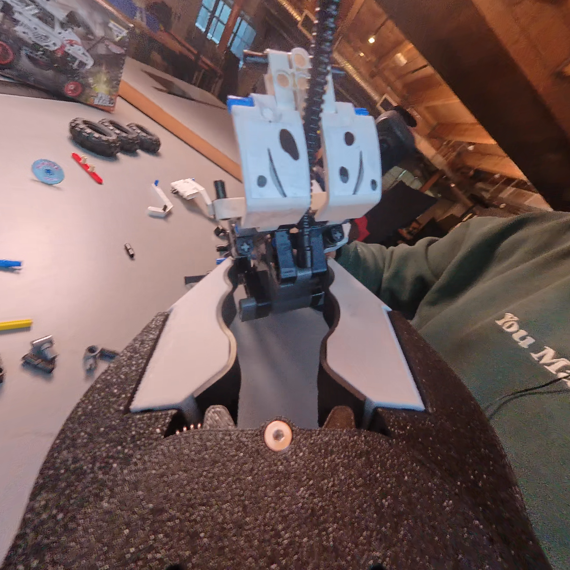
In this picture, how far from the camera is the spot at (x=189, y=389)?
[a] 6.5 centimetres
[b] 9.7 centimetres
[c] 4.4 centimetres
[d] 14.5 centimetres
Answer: [a] 6.5 centimetres
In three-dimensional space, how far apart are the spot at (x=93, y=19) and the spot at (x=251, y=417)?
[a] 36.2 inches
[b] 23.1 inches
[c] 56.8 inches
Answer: [b] 23.1 inches
